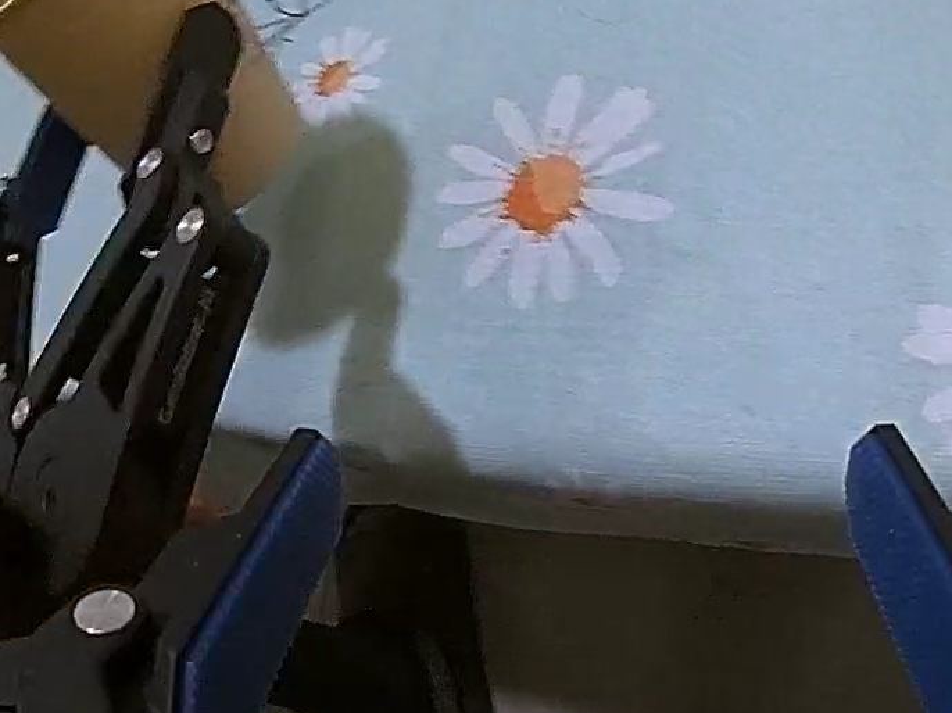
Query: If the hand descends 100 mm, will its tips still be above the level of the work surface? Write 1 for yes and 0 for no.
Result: 0
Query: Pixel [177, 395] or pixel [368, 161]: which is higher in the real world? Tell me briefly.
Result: Pixel [177, 395] is higher.
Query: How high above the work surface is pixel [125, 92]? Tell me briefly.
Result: Its height is 82 mm.
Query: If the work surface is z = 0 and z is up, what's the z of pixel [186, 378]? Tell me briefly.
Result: Its height is 73 mm.
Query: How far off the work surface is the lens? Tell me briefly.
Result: It's 174 mm up.
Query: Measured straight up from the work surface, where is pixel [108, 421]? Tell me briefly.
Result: It's 84 mm up.
